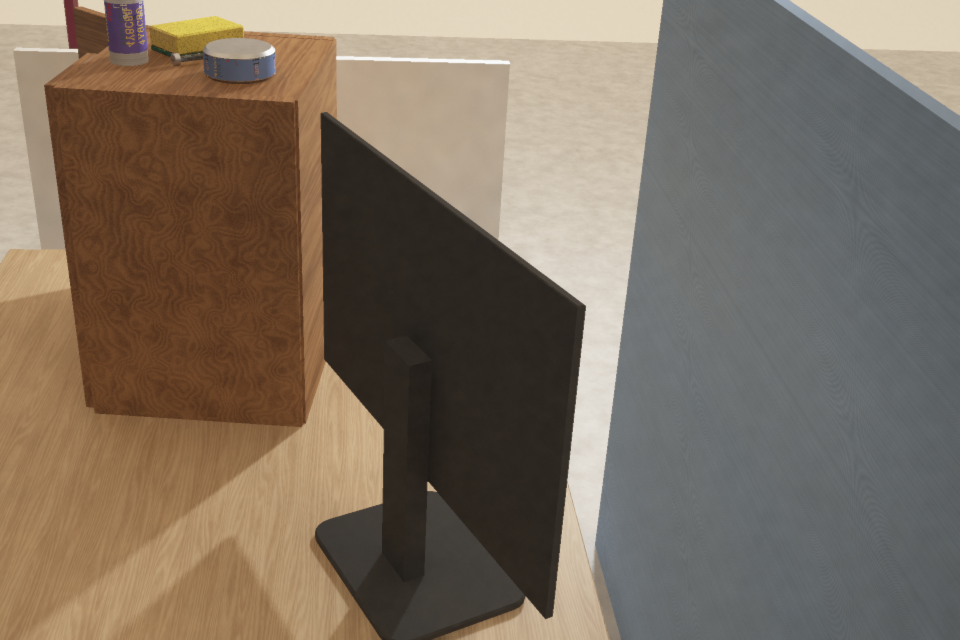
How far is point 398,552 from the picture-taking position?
4.003ft

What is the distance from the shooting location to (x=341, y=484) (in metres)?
1.389

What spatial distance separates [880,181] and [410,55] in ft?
15.773

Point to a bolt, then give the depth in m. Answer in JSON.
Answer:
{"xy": [185, 58], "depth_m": 1.396}

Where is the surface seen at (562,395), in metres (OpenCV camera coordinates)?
(0.066, 0.060, 0.907)

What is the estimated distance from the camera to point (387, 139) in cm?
211.6

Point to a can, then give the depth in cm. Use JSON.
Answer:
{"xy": [239, 60], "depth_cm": 132.5}

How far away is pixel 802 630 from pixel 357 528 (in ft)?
1.668

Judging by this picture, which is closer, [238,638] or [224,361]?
[238,638]

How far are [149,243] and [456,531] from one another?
50.9 cm

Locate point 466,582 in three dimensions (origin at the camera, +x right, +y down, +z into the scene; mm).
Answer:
(-15, 284, 1229)

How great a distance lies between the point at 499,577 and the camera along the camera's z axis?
123.9 cm

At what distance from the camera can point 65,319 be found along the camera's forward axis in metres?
1.720

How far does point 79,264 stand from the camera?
1397mm

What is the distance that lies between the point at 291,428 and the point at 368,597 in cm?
35.3

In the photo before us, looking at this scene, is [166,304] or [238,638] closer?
[238,638]

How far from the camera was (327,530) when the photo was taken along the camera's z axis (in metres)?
1.294

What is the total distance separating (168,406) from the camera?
1489 mm

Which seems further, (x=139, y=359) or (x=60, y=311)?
(x=60, y=311)
